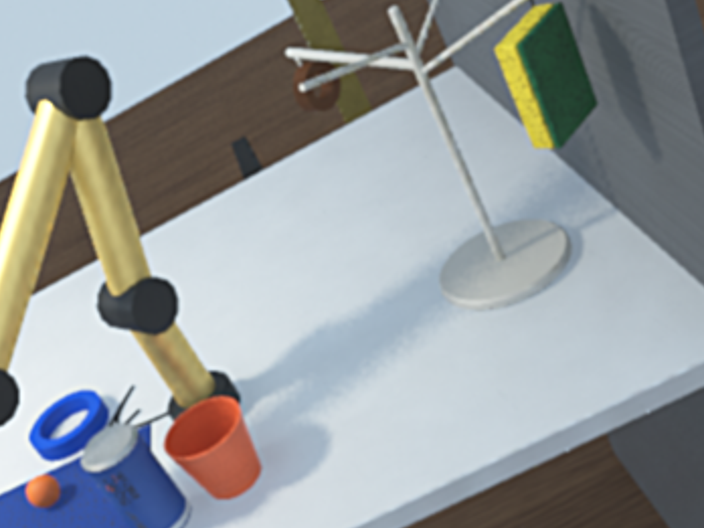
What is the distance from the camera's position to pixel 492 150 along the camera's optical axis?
1.457m

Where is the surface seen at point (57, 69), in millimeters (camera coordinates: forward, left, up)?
(1033, 291, 193)

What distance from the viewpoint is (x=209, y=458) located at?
40.90 inches

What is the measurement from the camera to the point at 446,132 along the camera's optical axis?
3.698 feet

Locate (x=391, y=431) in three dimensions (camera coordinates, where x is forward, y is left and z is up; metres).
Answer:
(1.068, -0.039, -0.169)

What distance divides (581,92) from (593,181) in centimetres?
29.2

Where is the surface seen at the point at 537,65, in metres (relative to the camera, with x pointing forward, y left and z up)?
(0.935, -0.153, 0.166)

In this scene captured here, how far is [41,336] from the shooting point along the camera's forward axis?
1.595 metres

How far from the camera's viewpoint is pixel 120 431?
3.416 feet

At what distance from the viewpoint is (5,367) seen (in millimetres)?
1035

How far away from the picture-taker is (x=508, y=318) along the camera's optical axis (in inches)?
44.98

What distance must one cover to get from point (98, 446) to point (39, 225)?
231 millimetres

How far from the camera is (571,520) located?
208.0 centimetres

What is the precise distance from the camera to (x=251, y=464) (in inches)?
42.54
